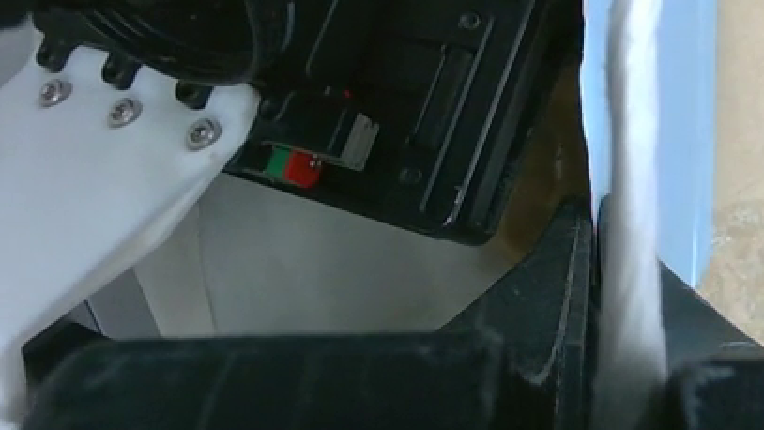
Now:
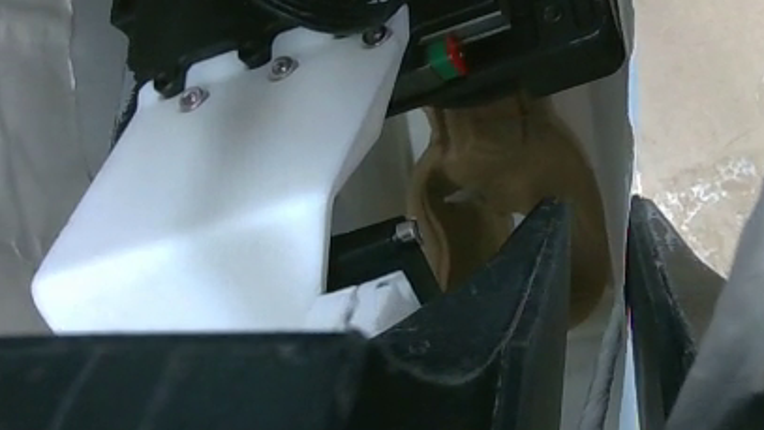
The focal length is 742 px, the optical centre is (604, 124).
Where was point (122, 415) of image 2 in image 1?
on the gripper
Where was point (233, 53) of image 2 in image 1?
moved
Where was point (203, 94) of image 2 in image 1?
moved
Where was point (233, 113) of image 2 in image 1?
moved
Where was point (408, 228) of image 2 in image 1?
moved
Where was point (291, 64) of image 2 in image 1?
moved
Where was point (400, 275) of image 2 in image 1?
moved
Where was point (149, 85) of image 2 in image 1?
moved
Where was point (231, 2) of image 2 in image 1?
moved
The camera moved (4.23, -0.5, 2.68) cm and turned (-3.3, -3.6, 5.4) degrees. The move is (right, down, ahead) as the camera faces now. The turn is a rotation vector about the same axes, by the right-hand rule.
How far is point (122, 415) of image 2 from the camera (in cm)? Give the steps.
Match in image 1: it moves with the camera, so can't triangulate
Estimated depth: about 3.2 cm
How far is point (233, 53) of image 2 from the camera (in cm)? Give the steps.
Match in image 1: it moved, so can't triangulate
Estimated depth: about 15.2 cm
